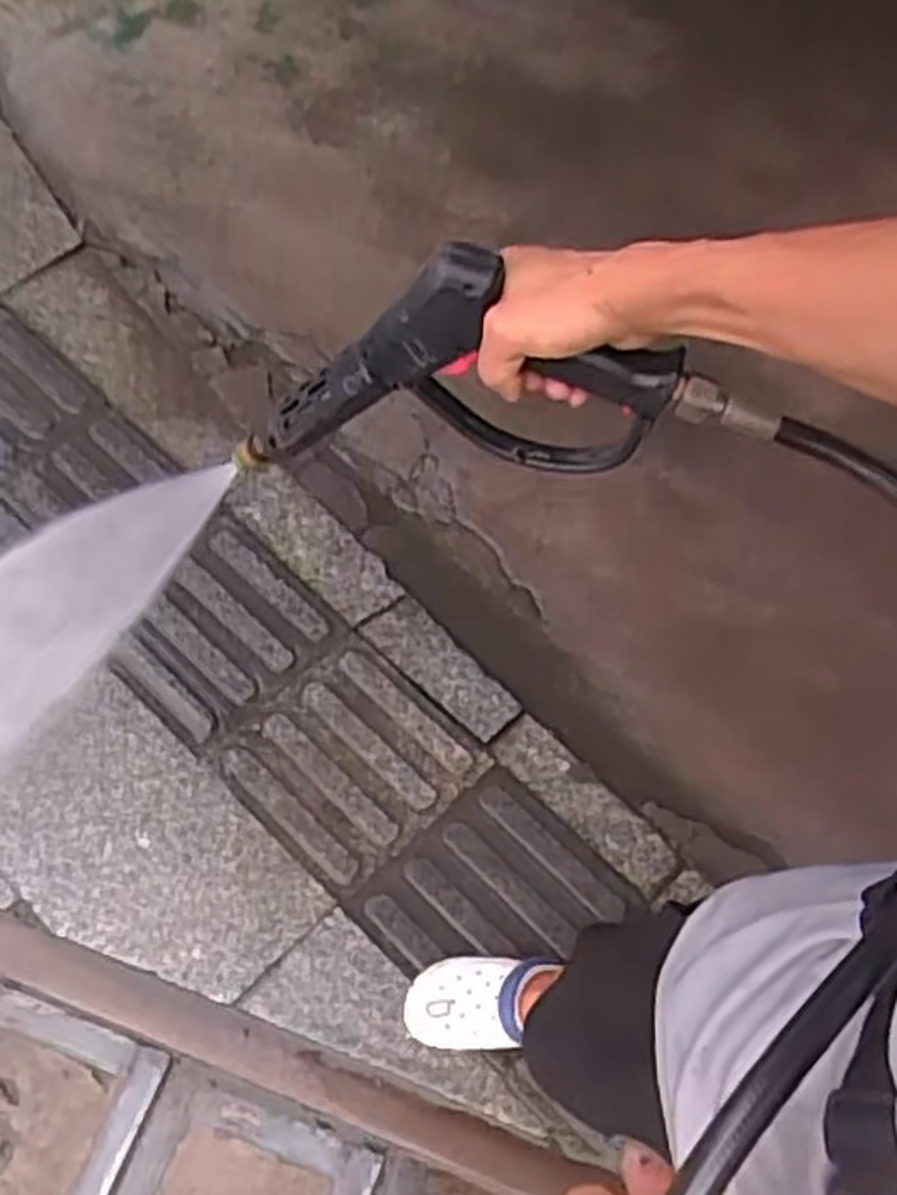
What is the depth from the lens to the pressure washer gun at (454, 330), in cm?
70.1
